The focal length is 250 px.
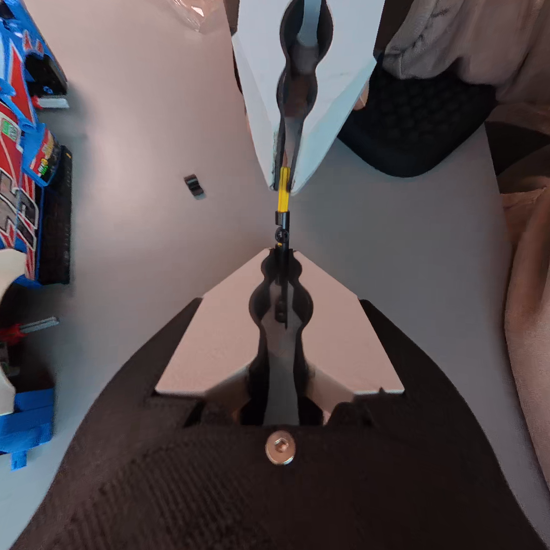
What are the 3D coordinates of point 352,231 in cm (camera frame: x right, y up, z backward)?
(6.0, 3.4, -19.1)

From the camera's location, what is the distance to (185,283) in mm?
162

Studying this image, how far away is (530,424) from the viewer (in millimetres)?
156

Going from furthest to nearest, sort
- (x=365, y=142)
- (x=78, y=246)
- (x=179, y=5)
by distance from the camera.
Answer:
(x=179, y=5) → (x=365, y=142) → (x=78, y=246)

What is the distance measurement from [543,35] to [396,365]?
30.8 centimetres

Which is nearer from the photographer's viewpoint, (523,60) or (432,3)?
(432,3)

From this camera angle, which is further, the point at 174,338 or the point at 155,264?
the point at 155,264

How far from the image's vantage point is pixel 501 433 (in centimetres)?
15.5

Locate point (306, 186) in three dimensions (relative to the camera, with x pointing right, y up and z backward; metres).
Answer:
(0.025, 0.070, -0.199)

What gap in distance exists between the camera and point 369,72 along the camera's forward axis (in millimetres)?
106

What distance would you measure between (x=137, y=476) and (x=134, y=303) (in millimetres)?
124

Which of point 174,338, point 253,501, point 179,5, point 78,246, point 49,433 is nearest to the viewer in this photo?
point 253,501

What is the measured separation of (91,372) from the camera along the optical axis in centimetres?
13.9

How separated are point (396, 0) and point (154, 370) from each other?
0.549ft

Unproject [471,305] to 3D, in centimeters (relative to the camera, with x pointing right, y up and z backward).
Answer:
(14.7, -2.2, -18.3)

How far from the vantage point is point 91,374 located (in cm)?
13.9

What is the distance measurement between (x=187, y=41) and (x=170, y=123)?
100mm

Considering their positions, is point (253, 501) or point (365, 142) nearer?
point (253, 501)

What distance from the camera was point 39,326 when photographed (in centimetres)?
12.9

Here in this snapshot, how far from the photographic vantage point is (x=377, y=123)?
8.08 inches

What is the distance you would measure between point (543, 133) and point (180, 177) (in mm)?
480

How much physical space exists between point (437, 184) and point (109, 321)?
10.66 inches

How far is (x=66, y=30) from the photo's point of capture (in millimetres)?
217
